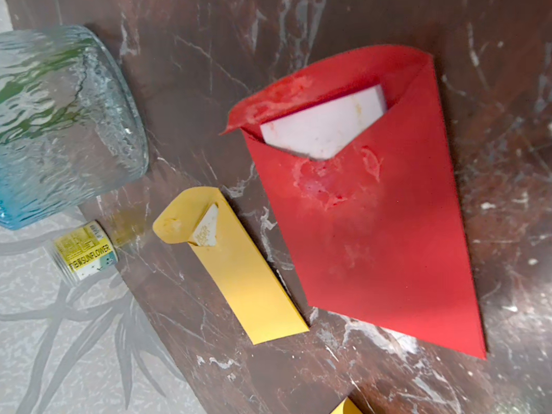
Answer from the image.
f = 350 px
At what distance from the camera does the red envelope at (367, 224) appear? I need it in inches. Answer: Approx. 5.9 in.
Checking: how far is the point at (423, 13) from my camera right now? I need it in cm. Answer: Approx. 10.6 cm.
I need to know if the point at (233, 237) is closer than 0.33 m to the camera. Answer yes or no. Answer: Yes.
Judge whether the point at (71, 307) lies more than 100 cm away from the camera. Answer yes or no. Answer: No.
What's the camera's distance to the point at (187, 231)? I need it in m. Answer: Approx. 0.301 m.
